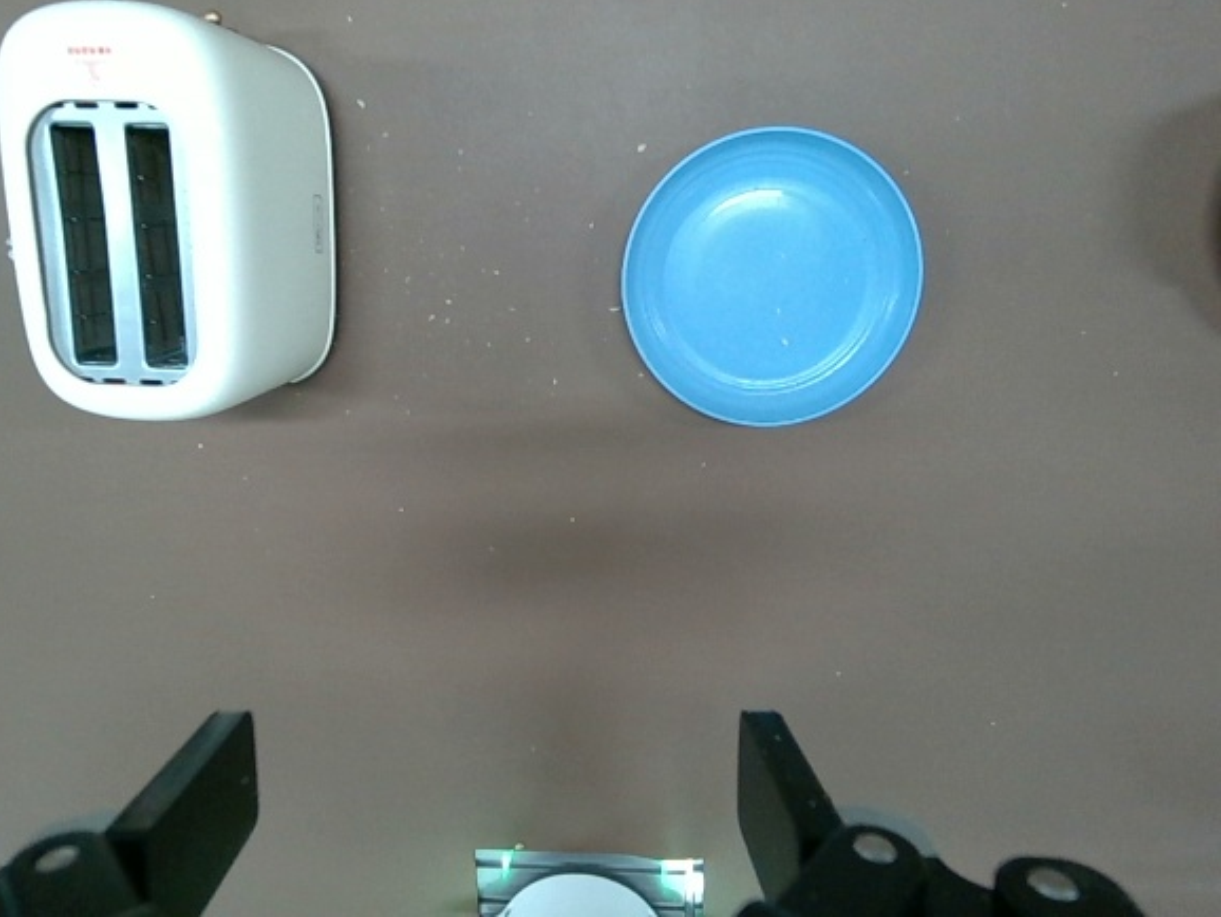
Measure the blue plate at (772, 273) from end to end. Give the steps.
True size ≈ 19.9 cm
Edge pixels: (772, 127), (772, 425)
Size in the image = 425 - 127 = 298 px
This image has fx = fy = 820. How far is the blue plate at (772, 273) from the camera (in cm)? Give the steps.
Depth = focal length * true size / size in the image = 820 * 19.9 / 298 = 54.8 cm
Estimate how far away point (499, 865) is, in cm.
70.8
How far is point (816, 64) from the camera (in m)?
0.534
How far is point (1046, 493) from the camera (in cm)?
58.7
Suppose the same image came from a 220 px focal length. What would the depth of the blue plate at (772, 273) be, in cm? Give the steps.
Depth = focal length * true size / size in the image = 220 * 19.9 / 298 = 14.7 cm
